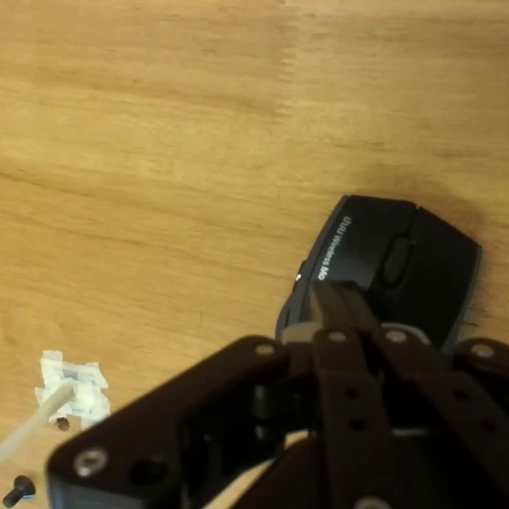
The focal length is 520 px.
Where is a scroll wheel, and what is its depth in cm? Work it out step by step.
Pixel: (401, 248)
Edge pixels: (388, 286), (405, 238)
Apparent size = √((405 − 388)² + (286 − 238)²) = 51 px
True size ≈ 1.8 cm
Depth = focal length × true size ÷ apparent size = 520 × 1.8 ÷ 51 = 18.4 cm
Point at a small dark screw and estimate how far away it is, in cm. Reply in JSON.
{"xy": [24, 486], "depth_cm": 8.0}
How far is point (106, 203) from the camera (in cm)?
24.6
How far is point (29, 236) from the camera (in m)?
0.267
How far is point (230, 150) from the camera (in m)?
0.219
